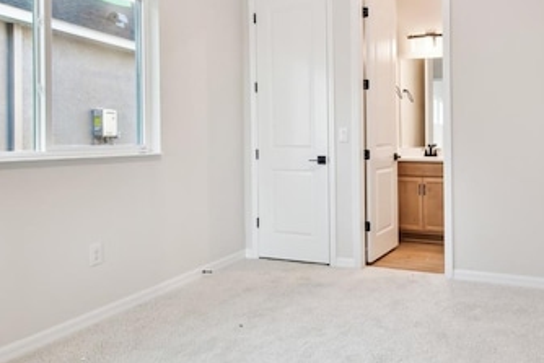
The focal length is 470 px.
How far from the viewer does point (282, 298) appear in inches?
125

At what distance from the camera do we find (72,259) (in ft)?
9.43

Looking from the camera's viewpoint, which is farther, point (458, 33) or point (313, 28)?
point (313, 28)

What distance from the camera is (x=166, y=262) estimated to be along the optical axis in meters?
3.49

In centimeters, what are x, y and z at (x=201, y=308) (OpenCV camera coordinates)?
(-40, 76, 309)

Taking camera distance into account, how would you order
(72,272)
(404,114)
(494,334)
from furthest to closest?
1. (404,114)
2. (72,272)
3. (494,334)

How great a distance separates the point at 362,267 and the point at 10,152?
2.45 meters

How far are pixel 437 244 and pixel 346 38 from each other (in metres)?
2.23

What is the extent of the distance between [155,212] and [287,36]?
5.70 ft

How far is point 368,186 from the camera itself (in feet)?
12.6

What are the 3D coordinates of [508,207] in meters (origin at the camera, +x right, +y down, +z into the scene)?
(1.68, 0.19, 3.12)

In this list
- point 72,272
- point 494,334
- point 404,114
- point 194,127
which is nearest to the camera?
point 494,334

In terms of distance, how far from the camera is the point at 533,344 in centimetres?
224

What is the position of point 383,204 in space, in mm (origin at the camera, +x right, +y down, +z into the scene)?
(1003, 201, 4107)

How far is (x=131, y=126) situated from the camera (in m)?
3.31

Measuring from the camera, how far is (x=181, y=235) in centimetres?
361

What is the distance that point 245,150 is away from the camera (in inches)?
165

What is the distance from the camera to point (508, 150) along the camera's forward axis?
3.08 m

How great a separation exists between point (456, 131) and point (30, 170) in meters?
2.62

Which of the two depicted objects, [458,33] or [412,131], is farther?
[412,131]

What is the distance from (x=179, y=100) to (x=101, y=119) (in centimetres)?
61

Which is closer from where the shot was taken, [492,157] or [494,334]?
[494,334]

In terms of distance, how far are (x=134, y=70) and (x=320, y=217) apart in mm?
1758
